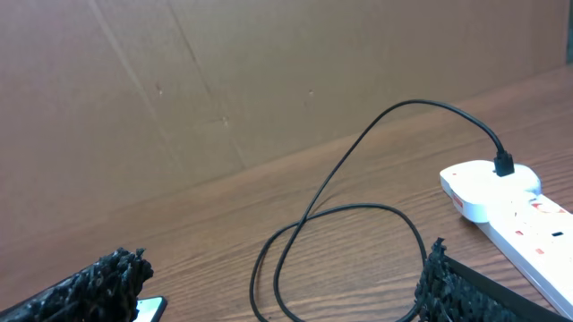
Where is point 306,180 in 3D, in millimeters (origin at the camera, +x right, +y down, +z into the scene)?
(41, 37, 520)

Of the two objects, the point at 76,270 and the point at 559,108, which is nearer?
the point at 559,108

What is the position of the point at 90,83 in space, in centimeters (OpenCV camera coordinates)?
(-40.2, -15.9, 60.0)

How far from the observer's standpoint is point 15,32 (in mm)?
564

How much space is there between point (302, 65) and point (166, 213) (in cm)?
41.4

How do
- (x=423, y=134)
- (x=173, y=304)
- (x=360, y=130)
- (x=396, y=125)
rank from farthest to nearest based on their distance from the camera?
(x=360, y=130)
(x=396, y=125)
(x=423, y=134)
(x=173, y=304)

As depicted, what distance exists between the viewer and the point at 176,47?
565 millimetres

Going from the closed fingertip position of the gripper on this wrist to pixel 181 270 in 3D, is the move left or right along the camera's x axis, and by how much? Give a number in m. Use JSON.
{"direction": "left", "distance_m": 0.149}

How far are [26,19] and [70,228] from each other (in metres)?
0.487

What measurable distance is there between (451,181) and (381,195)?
0.308 feet

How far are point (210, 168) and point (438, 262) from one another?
623mm

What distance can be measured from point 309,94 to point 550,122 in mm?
384

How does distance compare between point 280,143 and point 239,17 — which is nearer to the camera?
point 239,17

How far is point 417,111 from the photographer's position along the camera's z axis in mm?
589

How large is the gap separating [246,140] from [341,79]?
238 mm

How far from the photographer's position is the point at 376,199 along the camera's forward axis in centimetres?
40.3

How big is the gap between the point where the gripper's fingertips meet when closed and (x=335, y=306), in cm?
22.6

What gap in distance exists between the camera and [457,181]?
0.303 metres

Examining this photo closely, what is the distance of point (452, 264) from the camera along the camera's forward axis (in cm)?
8.1

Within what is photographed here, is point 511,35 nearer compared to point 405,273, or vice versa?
point 405,273

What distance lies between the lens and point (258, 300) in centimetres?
32.5

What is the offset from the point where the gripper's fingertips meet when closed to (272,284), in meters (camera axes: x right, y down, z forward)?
(-0.013, 0.111, 0.242)

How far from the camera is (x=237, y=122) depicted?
24.56 inches

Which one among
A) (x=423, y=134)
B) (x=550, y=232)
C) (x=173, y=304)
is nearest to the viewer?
(x=550, y=232)

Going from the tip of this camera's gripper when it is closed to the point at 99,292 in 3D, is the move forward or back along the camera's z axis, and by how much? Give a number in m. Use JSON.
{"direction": "back", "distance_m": 0.021}

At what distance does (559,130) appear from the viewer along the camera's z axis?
39.2 cm

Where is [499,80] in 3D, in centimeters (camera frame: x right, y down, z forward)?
(42.5, -15.8, 56.8)
